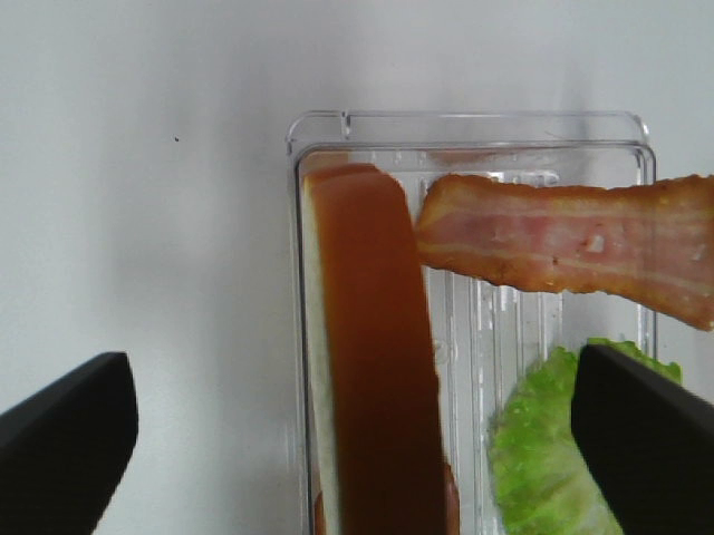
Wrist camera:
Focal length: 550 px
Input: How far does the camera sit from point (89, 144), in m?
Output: ~0.207 meters
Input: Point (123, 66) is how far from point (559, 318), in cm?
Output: ~21.2 centimeters
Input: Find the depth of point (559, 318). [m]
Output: ~0.253 meters
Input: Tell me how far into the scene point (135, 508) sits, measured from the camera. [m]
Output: ~0.217 meters
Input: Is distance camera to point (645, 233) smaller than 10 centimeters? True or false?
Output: False
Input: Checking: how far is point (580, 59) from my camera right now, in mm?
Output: ~251 millimeters
